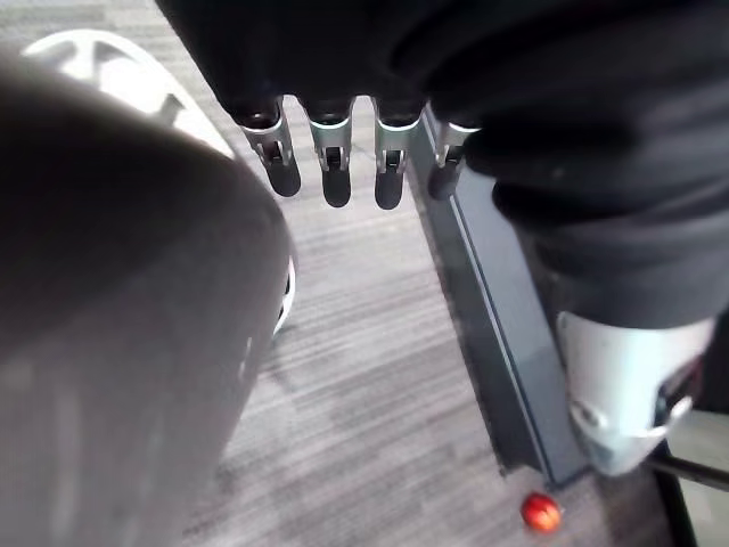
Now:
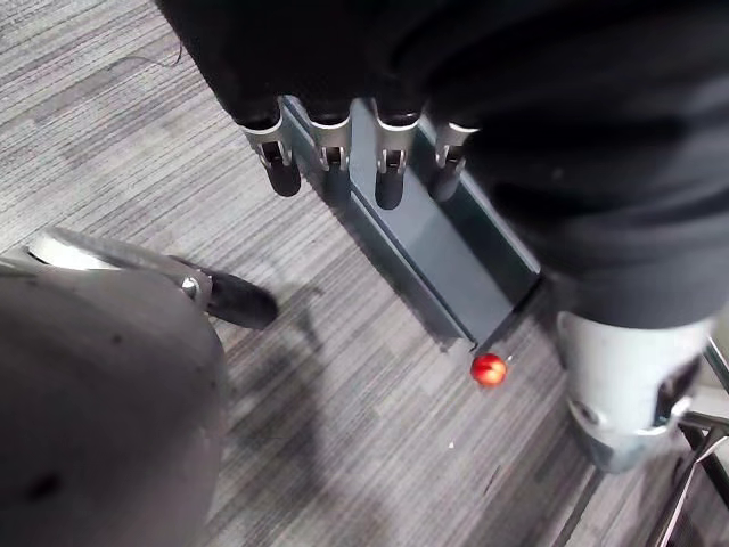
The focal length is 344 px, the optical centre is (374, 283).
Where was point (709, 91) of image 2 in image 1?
on the gripper
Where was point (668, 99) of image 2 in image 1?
on the gripper
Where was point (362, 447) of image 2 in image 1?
[400, 542]
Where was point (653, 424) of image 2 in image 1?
on the gripper
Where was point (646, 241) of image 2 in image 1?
on the gripper
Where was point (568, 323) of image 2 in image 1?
on the gripper
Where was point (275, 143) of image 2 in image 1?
on the gripper
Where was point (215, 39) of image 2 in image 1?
on the gripper
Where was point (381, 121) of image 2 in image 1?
on the gripper
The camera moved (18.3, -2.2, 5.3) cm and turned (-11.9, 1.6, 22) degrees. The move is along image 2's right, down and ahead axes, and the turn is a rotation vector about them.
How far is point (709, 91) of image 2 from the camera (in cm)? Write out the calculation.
Same point in image 1: it moves with the camera, so can't triangulate
Estimated depth ≈ 4.8 cm
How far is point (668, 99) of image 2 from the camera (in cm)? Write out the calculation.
Same point in image 1: it moves with the camera, so can't triangulate
Estimated depth ≈ 5.0 cm
